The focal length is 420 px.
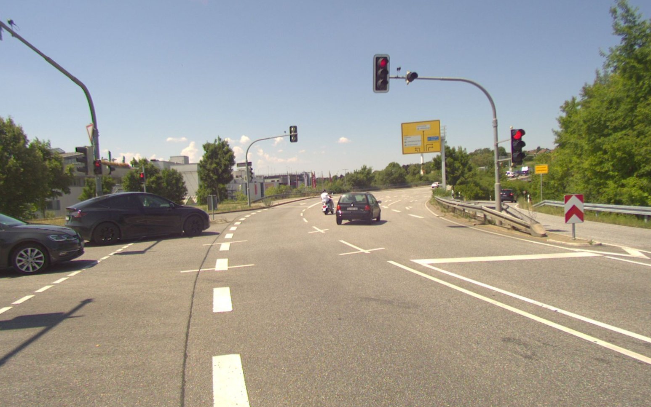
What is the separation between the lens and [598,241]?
12.9 m

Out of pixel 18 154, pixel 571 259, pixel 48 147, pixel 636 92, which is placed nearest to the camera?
pixel 571 259

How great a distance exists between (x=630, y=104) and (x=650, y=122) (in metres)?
1.96

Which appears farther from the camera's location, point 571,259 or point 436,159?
point 436,159

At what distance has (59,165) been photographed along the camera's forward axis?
1548 inches

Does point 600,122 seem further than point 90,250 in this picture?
Yes

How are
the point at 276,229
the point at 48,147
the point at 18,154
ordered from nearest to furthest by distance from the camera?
1. the point at 276,229
2. the point at 18,154
3. the point at 48,147

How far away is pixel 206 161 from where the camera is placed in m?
48.9

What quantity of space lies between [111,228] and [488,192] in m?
66.1

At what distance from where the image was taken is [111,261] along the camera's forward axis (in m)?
10.3

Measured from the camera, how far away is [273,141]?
36.0 m

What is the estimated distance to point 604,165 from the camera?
21384 millimetres

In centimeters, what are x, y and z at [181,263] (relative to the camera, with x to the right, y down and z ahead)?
(-340, 136, 981)

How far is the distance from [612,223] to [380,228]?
1001cm

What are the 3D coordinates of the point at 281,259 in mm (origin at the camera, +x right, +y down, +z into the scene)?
(-1061, 1301, 10109)

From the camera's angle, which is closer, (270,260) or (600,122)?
(270,260)

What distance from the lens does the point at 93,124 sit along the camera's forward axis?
16.3 metres

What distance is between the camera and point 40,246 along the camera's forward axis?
8558 millimetres

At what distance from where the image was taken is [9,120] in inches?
1196

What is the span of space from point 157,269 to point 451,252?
7024 mm

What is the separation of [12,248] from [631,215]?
21171mm

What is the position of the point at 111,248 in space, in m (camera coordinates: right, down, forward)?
(-6.77, 1.38, 13.09)

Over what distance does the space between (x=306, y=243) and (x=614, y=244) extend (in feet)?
28.4
